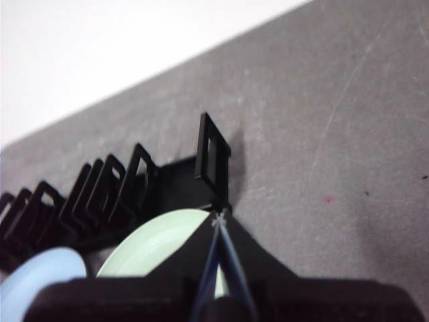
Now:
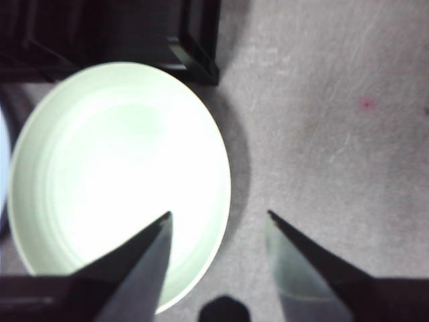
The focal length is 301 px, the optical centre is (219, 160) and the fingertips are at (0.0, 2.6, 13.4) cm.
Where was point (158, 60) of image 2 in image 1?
[194, 206]
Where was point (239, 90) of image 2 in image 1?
[246, 214]
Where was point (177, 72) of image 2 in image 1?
[206, 208]
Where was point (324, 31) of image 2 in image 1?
[290, 171]
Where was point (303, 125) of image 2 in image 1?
[292, 223]
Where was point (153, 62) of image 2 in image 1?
[191, 207]
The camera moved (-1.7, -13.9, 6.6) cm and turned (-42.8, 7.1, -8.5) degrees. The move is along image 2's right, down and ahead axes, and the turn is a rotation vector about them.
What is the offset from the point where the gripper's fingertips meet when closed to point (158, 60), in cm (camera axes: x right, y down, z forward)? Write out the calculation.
Same point in image 1: (194, 206)
Lens distortion: small
With the camera's turn undone = (194, 206) rotated by (42.8, -7.1, 8.5) degrees = (157, -54)
Shift in y = -54 - 60 = -114 px
Pixels from centre = -54 - 160 = -214 px
Depth = (focal length × move down - pixels from centre × move ahead) / shift = (301 × (-13.9) - (-214) × 6.6) / (-114) = (-4183.9 - (-1412.4)) / (-114) = -2771.5 / (-114) = 24.3 cm
Right of the camera = (x - centre x) × depth / focal length = (158 - 219) × 24.3 / 301 = -4.9 cm
Down from the camera = (y - centre y) × depth / focal length = (60 - 160) × 24.3 / 301 = -8.1 cm
From the fingertips = (right, down, depth) - fingertips = (-4.9, -8.1, 24.3) - (0.0, 2.6, 13.4) = (-4.9, -10.7, 10.9) cm
Would the fingertips close on that exact spot? no
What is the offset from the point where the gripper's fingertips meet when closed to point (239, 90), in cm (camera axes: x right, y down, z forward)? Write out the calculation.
Same point in image 1: (246, 214)
Lens distortion: small
With the camera's turn undone = (246, 214) rotated by (42.8, -7.1, 8.5) degrees = (218, -31)
Shift in y = -31 - 90 = -121 px
Pixels from centre = -31 - 160 = -191 px
Depth = (focal length × move down - pixels from centre × move ahead) / shift = (301 × (-13.9) - (-191) × 6.6) / (-121) = (-4183.9 - (-1260.6)) / (-121) = -2923.3 / (-121) = 24.2 cm
Right of the camera = (x - centre x) × depth / focal length = (239 - 219) × 24.2 / 301 = 1.6 cm
Down from the camera = (y - centre y) × depth / focal length = (90 - 160) × 24.2 / 301 = -5.6 cm
From the fingertips = (right, down, depth) - fingertips = (1.6, -5.6, 24.2) - (0.0, 2.6, 13.4) = (1.6, -8.2, 10.8) cm
Would the fingertips close on that exact spot? no
